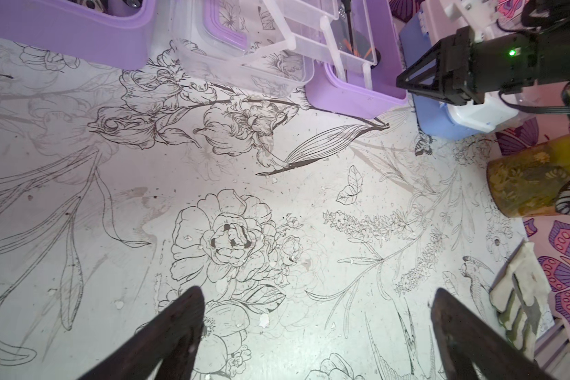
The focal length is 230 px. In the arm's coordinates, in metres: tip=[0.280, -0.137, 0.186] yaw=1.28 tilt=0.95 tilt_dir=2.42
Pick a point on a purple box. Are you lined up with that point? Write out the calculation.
Purple box: pixel (46, 31)
Where the gripper would land if lowered vertically: (232, 279)
Error right in the image ≈ -0.179 m
Error up in the image ≈ 0.183 m
Image right, in the arm's axes = (cos(yaw), sin(yaw)) = (cos(1.28), sin(1.28)) = (0.287, 0.958)
Image up, in the arm's axes = (-sin(yaw), cos(yaw)) = (-0.958, 0.287)
Move = error right × image right + error up × image up = -0.179 × (0.287, 0.958) + 0.183 × (-0.958, 0.287) = (-0.227, -0.119) m
Target = tip + move = (0.280, -0.137) + (-0.227, -0.119) = (0.053, -0.256) m
Length of the move = √((-0.227)² + (-0.119)²) = 0.256 m
Lined up (within 0.02 m)? 0.256 ≥ 0.02, so no
